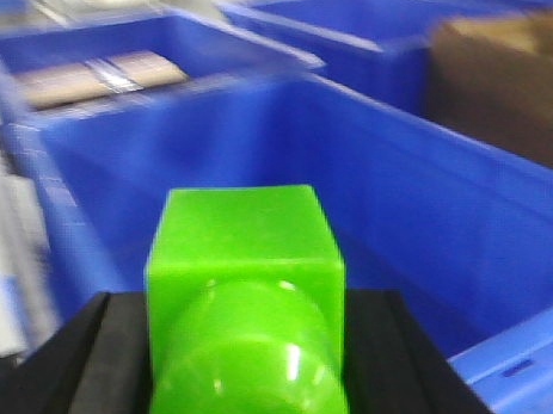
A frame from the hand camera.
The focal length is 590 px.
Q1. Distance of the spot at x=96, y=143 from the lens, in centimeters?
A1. ~56.4 cm

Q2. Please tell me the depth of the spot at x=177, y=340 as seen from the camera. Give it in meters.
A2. ~0.090 m

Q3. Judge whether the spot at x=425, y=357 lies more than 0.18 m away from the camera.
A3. no

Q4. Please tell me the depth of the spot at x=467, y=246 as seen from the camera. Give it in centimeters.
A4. ~50.2 cm

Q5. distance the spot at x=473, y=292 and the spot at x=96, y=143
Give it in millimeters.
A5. ~366 mm

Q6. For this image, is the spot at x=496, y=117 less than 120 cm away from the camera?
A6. yes

